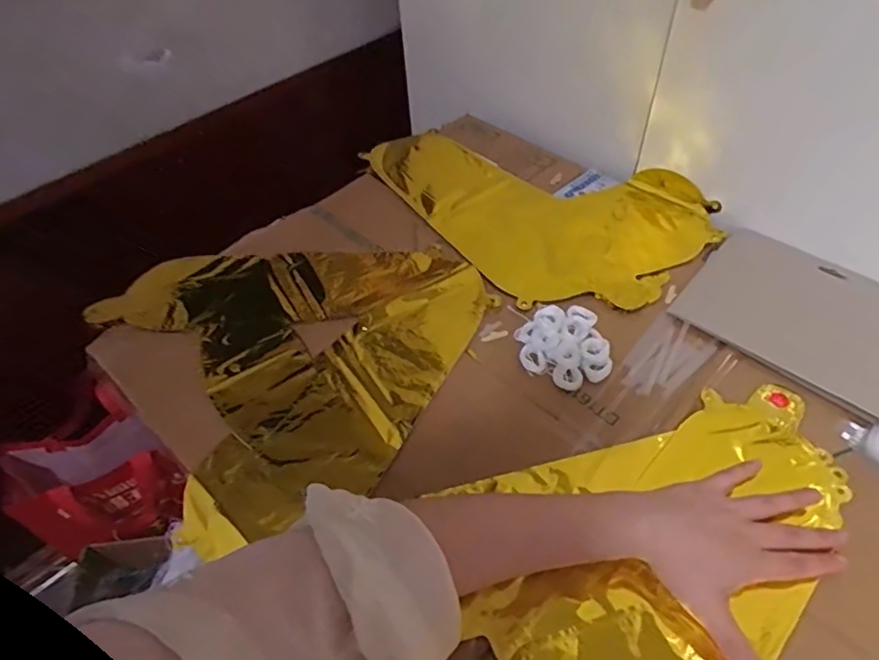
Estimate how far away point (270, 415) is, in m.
0.567
